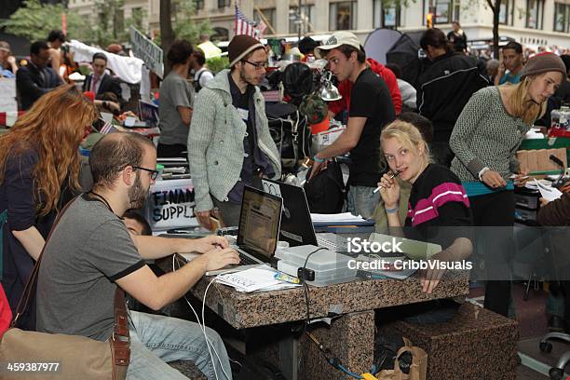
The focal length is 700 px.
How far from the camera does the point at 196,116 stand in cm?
447

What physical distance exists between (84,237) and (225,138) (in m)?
1.88

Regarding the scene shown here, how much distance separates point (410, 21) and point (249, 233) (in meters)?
43.8

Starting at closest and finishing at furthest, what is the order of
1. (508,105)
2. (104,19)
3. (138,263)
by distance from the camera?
(138,263)
(508,105)
(104,19)

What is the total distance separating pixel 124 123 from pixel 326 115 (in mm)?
3152

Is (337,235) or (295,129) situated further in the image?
(295,129)

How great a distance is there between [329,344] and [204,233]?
1.27 meters

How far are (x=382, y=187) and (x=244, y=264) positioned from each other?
33.4 inches

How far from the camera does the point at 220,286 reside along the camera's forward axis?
9.63ft

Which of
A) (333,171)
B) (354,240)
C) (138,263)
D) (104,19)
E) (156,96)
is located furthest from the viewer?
(104,19)

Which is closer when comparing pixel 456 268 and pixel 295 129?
pixel 456 268

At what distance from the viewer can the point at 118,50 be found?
15109mm

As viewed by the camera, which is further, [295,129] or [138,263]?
[295,129]

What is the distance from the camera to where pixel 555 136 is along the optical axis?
20.9 ft

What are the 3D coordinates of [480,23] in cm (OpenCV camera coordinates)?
(1187, -1012, 4272)

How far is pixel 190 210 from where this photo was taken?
5.98 m

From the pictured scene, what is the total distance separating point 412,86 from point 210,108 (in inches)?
208

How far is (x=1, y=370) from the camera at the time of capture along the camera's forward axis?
2494mm

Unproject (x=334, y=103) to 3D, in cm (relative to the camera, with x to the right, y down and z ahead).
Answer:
(46, -80, 649)

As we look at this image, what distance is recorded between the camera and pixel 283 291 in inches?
112

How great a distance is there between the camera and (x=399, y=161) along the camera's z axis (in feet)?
11.6

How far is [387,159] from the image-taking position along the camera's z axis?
3.58 meters

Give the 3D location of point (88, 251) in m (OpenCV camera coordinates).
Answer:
(-0.77, 0.24, 2.76)
